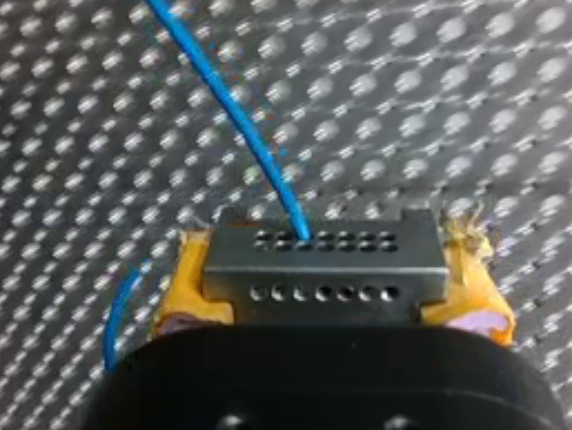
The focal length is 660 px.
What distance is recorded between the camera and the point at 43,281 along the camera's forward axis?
39.5cm

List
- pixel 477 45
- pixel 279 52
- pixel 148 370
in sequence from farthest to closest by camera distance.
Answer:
pixel 279 52, pixel 477 45, pixel 148 370

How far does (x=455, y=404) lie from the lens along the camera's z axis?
7.5 cm

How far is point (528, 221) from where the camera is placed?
0.978ft

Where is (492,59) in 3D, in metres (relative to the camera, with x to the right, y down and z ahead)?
(0.087, -0.066, 0.277)

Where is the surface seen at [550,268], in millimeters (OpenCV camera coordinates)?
(123, 25, 303)

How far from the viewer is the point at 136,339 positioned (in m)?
0.388

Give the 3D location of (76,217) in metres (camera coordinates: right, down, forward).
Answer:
(-0.112, 0.001, 0.367)

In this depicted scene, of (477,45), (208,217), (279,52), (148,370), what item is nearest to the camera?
(148,370)

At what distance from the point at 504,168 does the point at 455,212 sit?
0.031m

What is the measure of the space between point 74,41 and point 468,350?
0.293 meters

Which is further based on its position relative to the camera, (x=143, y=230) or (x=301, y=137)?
(x=143, y=230)

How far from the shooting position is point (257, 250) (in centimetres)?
12.3

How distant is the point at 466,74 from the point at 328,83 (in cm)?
6.1

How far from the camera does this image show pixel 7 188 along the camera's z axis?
1.224 feet

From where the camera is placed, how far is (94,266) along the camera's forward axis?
376 millimetres

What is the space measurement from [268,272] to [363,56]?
0.194 meters

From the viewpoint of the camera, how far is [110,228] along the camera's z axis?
0.364m

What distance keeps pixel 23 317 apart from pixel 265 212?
175 millimetres

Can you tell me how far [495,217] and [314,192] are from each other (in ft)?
0.282

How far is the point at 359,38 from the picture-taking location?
0.291 metres

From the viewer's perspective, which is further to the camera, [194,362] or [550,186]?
[550,186]

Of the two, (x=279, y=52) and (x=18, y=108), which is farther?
(x=18, y=108)
